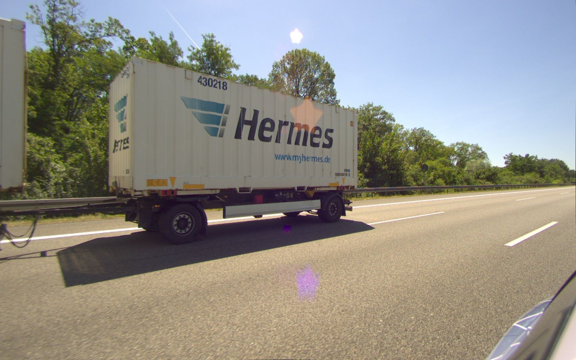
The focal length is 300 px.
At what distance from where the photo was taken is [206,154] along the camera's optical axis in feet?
23.0

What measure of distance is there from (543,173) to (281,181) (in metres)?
97.1

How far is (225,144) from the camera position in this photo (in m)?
7.34

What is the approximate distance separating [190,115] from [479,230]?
324 inches

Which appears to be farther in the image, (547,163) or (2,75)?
(547,163)

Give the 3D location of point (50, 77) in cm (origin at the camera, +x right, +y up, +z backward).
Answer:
(-403, 164, -515)

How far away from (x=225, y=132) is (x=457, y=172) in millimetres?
42536

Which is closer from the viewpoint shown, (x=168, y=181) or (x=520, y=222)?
(x=168, y=181)

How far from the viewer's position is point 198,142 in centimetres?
689

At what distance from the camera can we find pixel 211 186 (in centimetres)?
705

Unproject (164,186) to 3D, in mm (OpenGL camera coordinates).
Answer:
(-2553, -206, -6347)

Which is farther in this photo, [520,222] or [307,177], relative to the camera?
[520,222]

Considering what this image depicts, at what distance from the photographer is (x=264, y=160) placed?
26.5 ft

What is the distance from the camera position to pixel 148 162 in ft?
23.5

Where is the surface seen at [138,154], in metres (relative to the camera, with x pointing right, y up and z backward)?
(-3.86, 0.55, -7.90)

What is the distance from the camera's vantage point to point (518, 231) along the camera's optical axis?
8143 millimetres

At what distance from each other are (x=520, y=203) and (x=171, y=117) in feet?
62.8

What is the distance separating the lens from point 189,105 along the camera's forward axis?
22.1ft

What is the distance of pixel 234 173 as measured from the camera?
747 centimetres

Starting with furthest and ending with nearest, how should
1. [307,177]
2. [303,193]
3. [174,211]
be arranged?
[303,193], [307,177], [174,211]

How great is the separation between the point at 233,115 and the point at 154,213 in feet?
10.8

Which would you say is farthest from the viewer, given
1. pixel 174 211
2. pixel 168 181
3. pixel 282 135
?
pixel 282 135

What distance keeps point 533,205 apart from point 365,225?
12997mm
